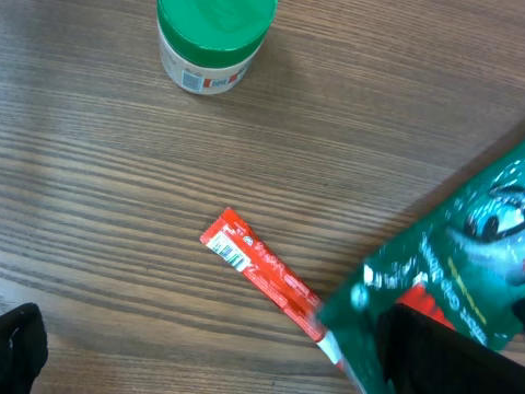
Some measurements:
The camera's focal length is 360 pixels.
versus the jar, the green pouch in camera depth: farther
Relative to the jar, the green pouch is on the right in the image.
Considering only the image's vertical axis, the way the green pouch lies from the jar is down.
